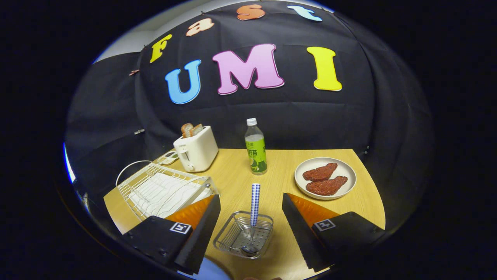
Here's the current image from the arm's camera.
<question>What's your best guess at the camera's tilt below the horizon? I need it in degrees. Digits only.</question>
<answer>24</answer>
